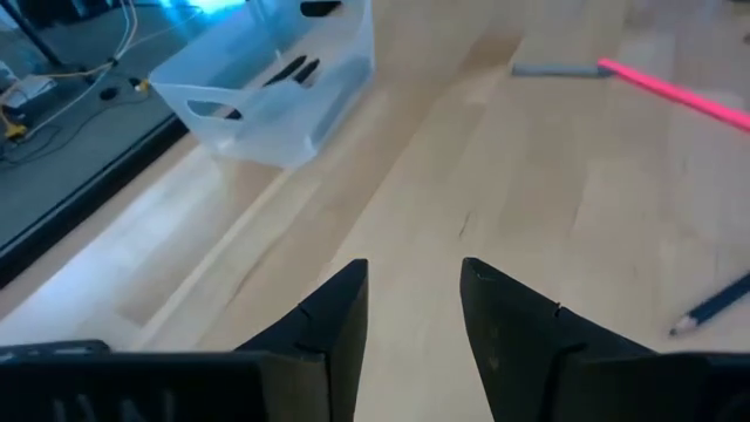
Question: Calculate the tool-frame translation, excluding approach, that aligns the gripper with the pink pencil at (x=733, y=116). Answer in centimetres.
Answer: right: 25.4 and up: 2.9

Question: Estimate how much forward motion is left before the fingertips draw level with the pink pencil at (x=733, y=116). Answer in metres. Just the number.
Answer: 0.194

